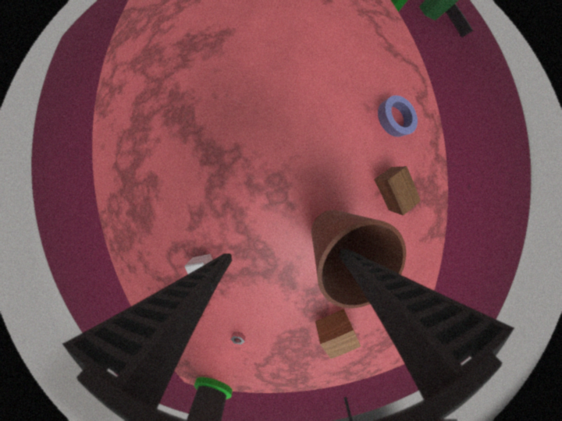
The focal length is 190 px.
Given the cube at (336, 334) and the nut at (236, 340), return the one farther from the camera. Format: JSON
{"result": "nut"}
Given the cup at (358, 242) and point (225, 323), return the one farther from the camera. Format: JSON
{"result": "point (225, 323)"}
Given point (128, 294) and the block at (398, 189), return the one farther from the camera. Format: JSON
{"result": "point (128, 294)"}
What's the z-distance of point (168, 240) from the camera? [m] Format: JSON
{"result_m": 0.208}
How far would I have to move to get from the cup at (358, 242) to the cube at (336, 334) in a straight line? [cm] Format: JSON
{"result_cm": 12.3}
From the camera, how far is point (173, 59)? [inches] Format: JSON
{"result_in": 6.4}
